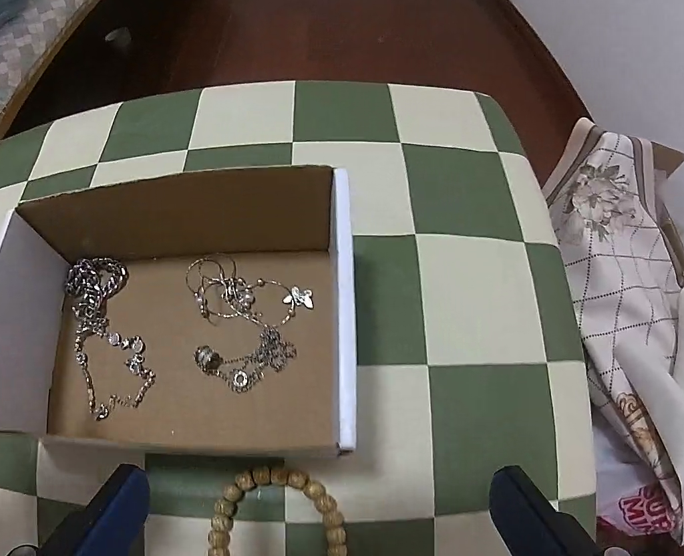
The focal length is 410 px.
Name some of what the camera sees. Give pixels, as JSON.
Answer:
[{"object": "necklace", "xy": [250, 313]}, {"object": "chunky silver chain", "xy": [101, 324]}, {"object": "wooden bead bracelet", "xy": [276, 542]}]

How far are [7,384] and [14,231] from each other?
8.2cm

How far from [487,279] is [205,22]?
139.5 cm

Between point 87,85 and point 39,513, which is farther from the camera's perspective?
point 87,85

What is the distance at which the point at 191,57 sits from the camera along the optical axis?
105.7cm

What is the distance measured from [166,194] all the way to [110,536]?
6.19 inches

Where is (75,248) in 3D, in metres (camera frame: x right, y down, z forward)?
(-0.160, -0.025, 0.213)

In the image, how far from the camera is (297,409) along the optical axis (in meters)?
0.201

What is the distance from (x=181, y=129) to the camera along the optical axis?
0.289m

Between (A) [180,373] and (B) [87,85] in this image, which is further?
(B) [87,85]

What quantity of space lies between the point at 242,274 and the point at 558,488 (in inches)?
8.65

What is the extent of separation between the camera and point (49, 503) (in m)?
0.166

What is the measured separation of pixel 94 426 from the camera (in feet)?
0.621

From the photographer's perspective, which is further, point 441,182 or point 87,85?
point 87,85

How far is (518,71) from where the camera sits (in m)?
1.114

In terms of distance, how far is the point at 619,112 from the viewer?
0.796 meters

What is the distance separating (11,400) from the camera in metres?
0.156

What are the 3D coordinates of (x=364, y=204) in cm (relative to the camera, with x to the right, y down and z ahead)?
(1.4, -4.7, 26.1)
